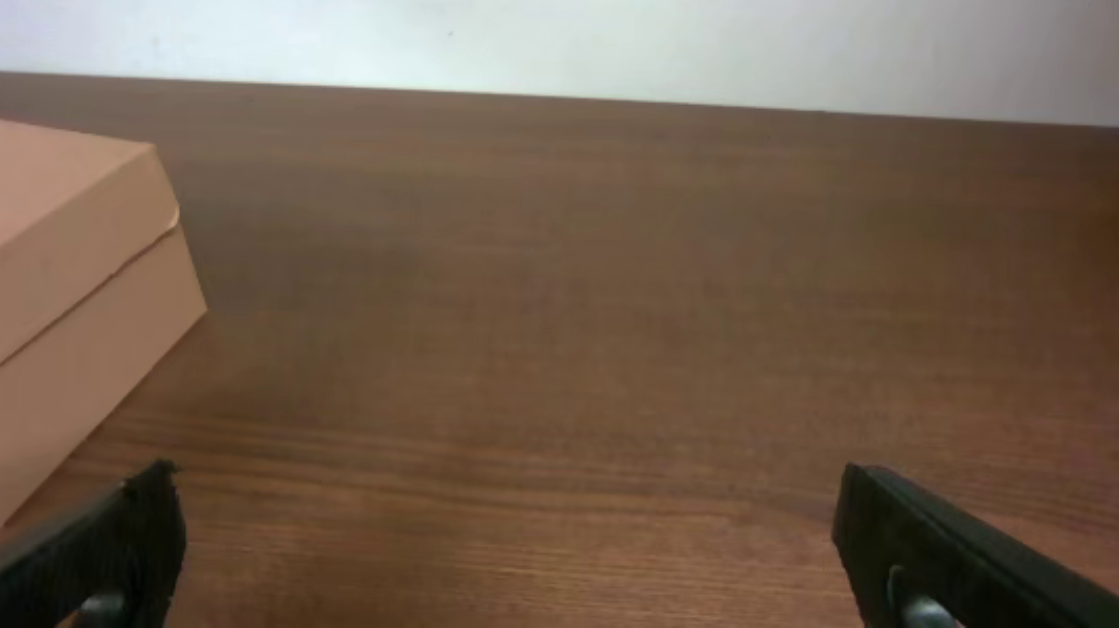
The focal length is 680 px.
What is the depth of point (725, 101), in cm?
61.1
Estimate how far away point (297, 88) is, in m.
0.61
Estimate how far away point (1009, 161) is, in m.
0.54
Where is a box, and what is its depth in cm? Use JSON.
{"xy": [28, 295], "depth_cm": 25.1}
